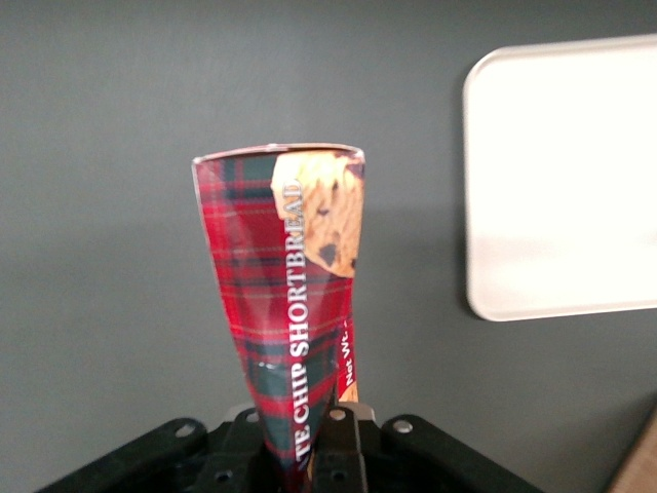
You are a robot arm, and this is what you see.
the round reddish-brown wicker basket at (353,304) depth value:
no round reddish-brown wicker basket in view
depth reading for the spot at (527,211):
16 inches
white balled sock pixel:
white balled sock not found
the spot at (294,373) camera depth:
4 inches
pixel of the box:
(293,298)
